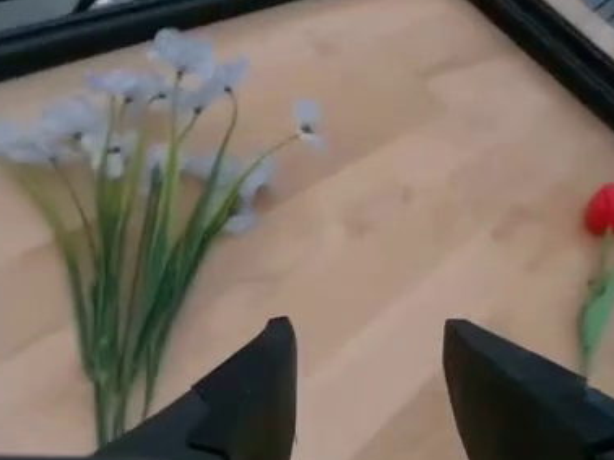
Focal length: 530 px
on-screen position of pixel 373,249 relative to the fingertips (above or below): Above.
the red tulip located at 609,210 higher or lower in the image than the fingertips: Higher.
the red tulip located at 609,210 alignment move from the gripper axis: 8.4 inches right / 1.9 inches down.
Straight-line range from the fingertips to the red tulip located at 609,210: 14.6 inches.
